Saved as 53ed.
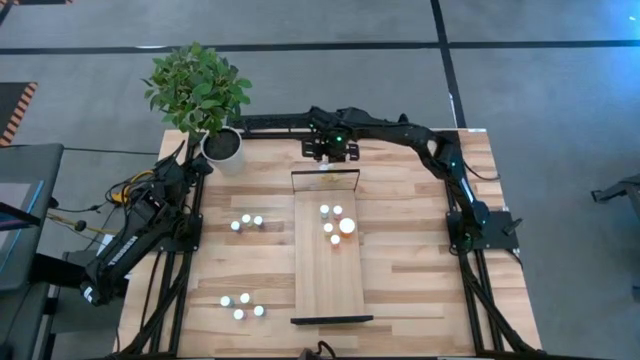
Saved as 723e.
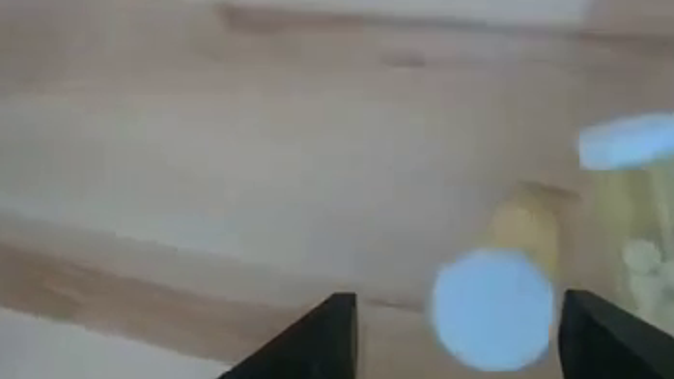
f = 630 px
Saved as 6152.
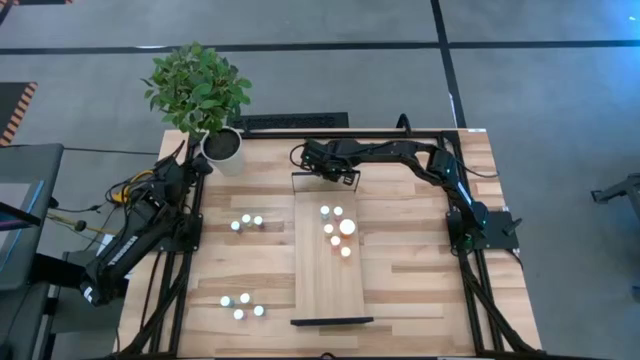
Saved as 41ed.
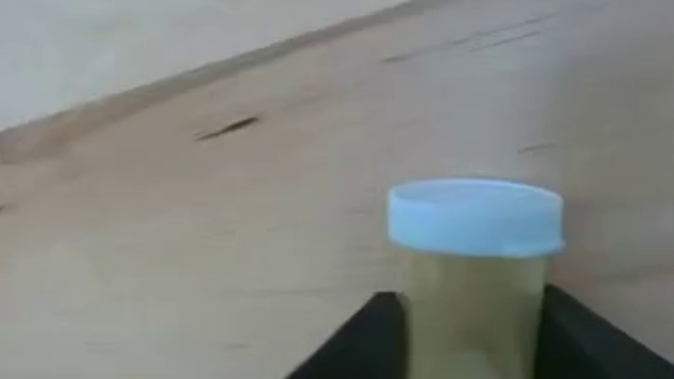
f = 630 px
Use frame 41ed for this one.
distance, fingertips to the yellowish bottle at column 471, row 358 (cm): 1
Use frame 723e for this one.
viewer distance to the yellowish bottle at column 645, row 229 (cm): 18
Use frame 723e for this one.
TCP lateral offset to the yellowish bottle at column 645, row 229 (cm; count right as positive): 6
